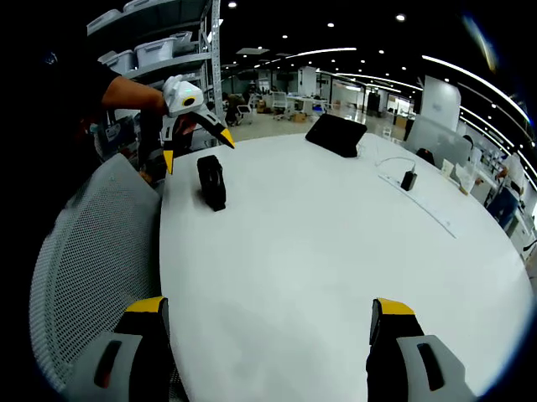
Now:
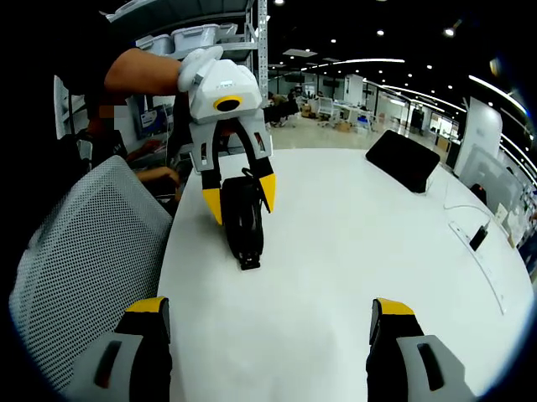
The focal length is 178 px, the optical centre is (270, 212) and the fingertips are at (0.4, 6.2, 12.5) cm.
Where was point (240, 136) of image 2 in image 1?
[201, 123]
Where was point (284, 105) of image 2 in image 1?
[239, 104]
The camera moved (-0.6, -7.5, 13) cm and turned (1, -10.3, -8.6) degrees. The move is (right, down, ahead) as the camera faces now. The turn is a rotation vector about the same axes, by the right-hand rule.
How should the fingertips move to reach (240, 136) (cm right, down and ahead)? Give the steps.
In image 1: (201, 123)
Lens distortion: too large to triangulate
Depth ≈ 20.9 cm
Right of the camera ≈ -3.8 cm
Down from the camera ≈ -9.6 cm
Offset = (right, down, depth) − fingertips = (-3.8, -9.6, 20.9) − (0.4, 6.2, 12.5) = (-4.2, -15.8, 8.4) cm
Between the fingers? no
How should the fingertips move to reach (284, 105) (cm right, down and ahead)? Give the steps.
In image 1: (239, 104)
Lens distortion: too large to triangulate
Depth ≈ 21.6 cm
Right of the camera ≈ 1.9 cm
Down from the camera ≈ -14.9 cm
Offset = (right, down, depth) − fingertips = (1.9, -14.9, 21.6) − (0.4, 6.2, 12.5) = (1.5, -21.1, 9.1) cm
Between the fingers? no
